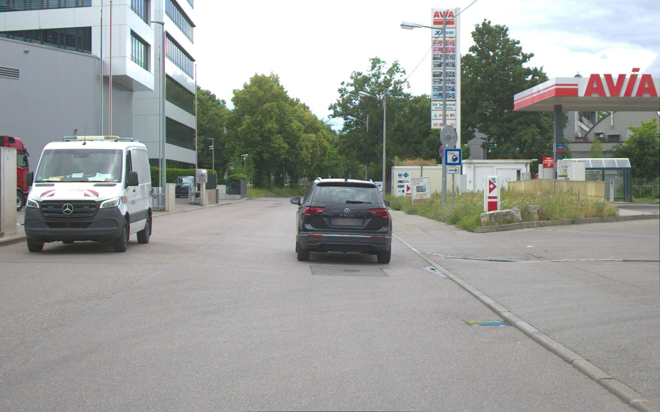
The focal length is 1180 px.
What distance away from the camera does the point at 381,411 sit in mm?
8135

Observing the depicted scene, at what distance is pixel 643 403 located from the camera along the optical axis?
8.59 meters

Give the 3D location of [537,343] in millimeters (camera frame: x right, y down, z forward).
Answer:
(2144, 1440, 12065)

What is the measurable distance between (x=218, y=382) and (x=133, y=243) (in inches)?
615

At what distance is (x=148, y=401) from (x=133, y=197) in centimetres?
1624

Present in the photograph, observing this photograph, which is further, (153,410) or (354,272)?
(354,272)

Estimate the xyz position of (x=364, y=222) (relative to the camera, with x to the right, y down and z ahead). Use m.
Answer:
(0.68, 0.38, 21.73)

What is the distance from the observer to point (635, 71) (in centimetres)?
4883

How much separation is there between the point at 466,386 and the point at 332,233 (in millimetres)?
12403

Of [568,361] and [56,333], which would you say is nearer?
[568,361]

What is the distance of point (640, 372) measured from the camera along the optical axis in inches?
390

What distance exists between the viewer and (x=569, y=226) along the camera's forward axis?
3439 cm

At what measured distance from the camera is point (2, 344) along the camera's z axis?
1085 centimetres

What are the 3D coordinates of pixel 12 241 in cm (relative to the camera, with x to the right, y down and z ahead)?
(-684, 86, 2557)

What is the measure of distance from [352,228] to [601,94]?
99.3 ft

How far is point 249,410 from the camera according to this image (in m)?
7.98

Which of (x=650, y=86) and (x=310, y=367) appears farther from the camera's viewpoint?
(x=650, y=86)

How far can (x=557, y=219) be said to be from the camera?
35645 millimetres

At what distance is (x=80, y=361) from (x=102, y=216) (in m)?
14.1

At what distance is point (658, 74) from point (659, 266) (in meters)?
30.0

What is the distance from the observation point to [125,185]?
79.1ft

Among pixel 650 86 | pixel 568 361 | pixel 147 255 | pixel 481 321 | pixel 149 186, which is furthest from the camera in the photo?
pixel 650 86

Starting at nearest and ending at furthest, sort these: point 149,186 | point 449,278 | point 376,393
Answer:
point 376,393, point 449,278, point 149,186
